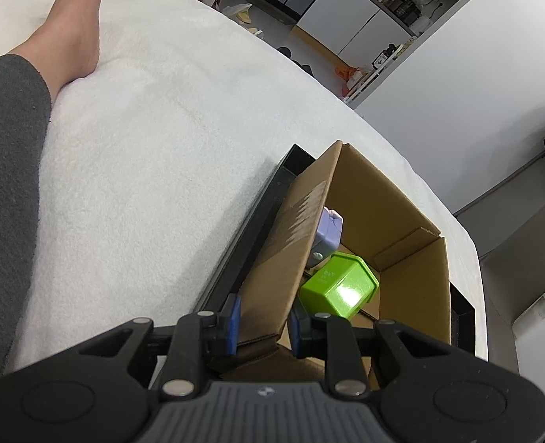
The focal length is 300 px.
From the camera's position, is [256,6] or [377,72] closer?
[377,72]

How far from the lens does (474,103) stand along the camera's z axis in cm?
116.7

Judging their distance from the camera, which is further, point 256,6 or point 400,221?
point 256,6

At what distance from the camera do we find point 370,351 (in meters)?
0.090

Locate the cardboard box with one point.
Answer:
(346, 221)

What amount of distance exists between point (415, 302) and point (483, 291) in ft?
2.215

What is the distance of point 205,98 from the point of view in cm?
34.8

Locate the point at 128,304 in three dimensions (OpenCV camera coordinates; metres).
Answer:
(-0.099, 0.057, 0.180)

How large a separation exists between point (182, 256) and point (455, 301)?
0.417 metres

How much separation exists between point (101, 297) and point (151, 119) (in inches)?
7.56

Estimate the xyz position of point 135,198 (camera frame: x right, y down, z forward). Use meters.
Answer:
(-0.113, -0.020, 0.223)

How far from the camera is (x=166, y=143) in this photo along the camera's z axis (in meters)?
0.272

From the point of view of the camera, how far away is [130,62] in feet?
1.034

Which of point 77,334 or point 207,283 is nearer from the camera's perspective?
point 77,334

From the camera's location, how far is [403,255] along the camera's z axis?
30.2 centimetres

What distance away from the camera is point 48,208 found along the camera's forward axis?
0.576 feet

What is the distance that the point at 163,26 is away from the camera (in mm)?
405

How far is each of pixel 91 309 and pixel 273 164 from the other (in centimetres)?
25.4

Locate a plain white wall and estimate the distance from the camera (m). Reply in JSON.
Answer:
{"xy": [477, 66], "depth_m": 1.044}

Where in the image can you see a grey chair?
[524,253]

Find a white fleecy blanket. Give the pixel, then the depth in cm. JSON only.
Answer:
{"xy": [157, 134], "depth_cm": 27.2}
